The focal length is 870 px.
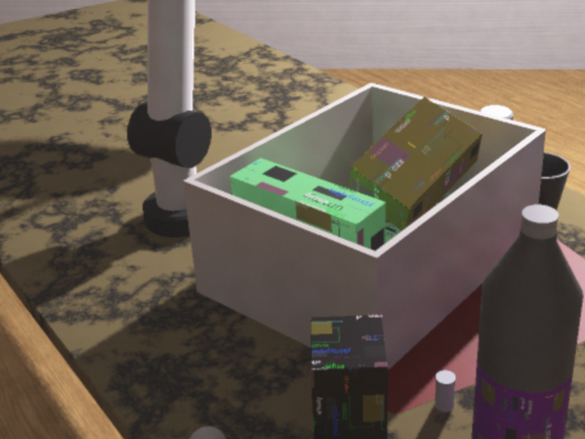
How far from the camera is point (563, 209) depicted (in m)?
1.332

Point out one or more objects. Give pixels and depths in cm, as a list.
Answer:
- box [349,413]: 79.2 cm

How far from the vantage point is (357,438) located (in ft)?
2.648

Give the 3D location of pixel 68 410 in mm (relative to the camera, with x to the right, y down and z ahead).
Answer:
(-559, 477, 2244)

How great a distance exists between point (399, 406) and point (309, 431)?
10.6 cm

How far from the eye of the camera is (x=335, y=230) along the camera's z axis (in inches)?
40.34

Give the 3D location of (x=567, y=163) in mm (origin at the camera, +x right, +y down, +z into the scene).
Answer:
(416, -84, 1300)

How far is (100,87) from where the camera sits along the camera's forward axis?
72.95 inches

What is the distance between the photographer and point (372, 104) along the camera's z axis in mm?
1368

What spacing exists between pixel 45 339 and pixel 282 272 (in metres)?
1.618

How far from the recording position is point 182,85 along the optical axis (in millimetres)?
1238

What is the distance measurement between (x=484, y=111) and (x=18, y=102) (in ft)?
3.194

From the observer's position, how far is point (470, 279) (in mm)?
1141

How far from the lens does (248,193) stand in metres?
1.102
